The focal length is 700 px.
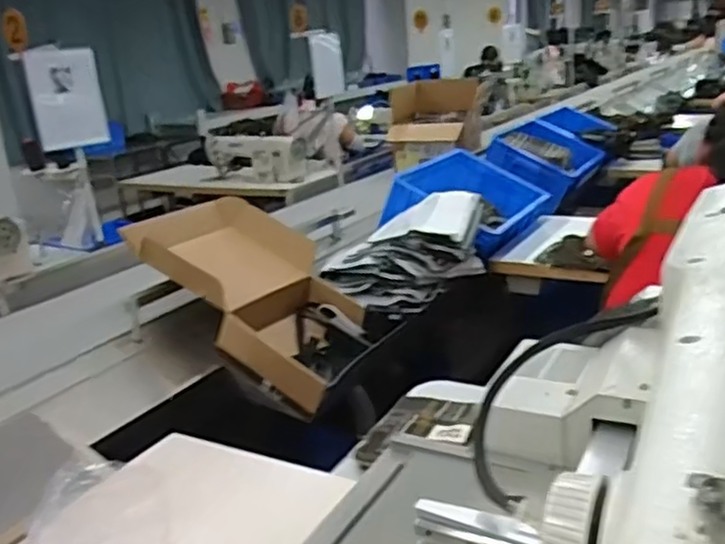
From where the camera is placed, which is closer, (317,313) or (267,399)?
(267,399)

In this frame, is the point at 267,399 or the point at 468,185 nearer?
the point at 267,399

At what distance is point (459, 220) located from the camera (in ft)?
5.878

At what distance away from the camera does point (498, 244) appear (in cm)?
209.8

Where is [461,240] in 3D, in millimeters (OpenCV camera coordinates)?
(247, -80, 1752)

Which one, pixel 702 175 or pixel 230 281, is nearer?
pixel 702 175

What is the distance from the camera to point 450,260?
1776mm

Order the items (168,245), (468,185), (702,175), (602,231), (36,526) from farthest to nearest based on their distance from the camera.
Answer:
(468,185), (602,231), (168,245), (702,175), (36,526)

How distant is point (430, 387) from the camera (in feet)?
4.091

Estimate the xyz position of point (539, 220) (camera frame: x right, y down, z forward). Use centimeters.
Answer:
(60.3, -17.5, 238.1)

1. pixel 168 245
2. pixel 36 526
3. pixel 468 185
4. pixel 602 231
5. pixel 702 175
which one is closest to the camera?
pixel 36 526

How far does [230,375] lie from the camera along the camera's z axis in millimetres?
1470

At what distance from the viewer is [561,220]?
7.758 ft

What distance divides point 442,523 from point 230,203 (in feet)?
4.550

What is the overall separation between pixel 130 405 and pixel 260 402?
27.4 cm

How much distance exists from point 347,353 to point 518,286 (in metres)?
0.644

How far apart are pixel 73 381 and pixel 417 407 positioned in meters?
0.657

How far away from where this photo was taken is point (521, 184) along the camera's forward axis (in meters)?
2.515

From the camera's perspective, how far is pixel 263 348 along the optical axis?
141.4 centimetres

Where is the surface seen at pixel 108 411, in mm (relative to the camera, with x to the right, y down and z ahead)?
(-517, 285, 1426)

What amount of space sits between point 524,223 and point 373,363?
0.788 m

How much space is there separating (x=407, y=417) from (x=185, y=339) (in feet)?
2.047

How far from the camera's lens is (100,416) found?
4.606 feet
